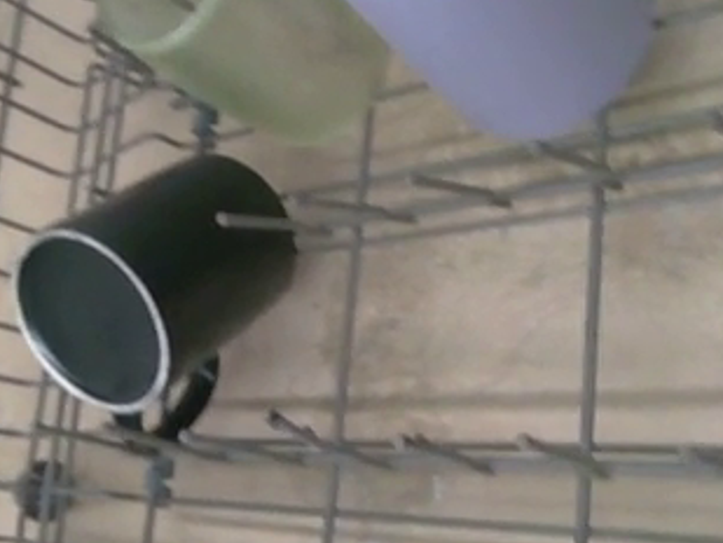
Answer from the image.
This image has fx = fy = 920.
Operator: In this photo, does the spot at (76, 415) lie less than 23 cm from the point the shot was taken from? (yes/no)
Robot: no
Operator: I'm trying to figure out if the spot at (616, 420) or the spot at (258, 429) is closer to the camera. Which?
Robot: the spot at (616, 420)
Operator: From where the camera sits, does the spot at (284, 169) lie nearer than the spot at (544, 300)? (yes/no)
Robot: no
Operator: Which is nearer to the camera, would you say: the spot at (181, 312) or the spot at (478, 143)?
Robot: the spot at (181, 312)
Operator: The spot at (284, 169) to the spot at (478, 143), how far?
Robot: 11.5 cm
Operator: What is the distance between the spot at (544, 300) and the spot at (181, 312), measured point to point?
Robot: 14.7 cm
